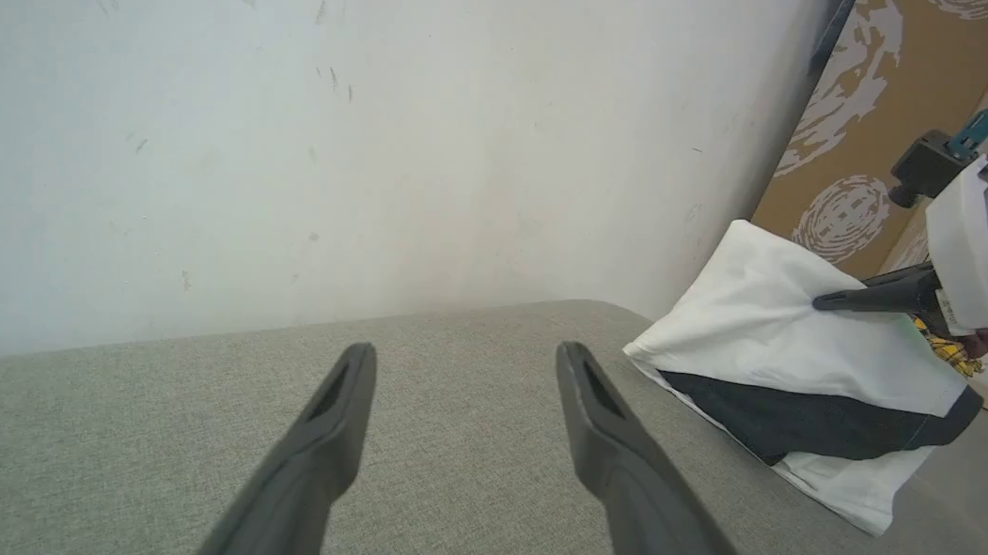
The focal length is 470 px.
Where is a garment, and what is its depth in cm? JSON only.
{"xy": [742, 335], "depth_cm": 39.0}
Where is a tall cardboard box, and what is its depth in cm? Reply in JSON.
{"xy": [947, 25], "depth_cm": 69.1}
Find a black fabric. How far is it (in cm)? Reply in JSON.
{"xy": [783, 422], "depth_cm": 35.7}
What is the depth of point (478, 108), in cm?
56.1
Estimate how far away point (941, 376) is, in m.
0.320
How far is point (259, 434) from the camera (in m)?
0.268
